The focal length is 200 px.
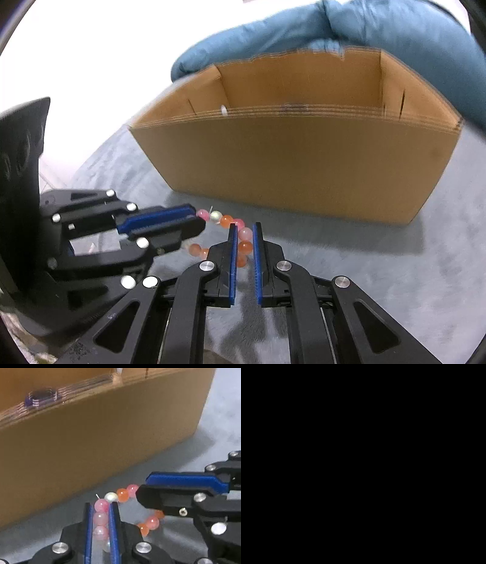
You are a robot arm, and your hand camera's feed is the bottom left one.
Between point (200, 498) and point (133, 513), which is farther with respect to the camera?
point (133, 513)

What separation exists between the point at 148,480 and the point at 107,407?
0.06 meters

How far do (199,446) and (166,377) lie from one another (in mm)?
125

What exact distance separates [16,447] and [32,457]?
0.054 ft

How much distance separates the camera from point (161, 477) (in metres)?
0.14

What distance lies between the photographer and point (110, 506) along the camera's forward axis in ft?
0.38

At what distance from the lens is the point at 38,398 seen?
0.902 ft

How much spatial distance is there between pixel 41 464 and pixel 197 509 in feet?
0.36

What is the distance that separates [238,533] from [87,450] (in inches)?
4.88

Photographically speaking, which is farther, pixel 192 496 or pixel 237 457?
pixel 237 457

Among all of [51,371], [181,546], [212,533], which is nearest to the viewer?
[212,533]

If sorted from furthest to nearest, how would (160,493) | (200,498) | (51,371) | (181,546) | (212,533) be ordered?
(51,371), (181,546), (160,493), (200,498), (212,533)

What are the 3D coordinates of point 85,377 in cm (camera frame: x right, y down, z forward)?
(-6.1, -16.2, 33.7)

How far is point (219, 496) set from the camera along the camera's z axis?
0.10 metres

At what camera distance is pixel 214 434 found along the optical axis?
10.38 inches

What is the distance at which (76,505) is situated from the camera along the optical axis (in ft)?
0.61

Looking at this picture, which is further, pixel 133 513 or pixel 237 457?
pixel 133 513

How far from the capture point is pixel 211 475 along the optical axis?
0.12 m

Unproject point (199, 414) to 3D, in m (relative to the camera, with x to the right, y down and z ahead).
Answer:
(0.100, -0.063, 0.231)

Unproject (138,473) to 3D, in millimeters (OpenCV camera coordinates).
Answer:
(19, 8, 215)

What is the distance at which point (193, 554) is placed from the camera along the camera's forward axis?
0.16 m

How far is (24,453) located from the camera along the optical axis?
0.12 meters

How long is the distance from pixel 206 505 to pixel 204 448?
16.7 cm
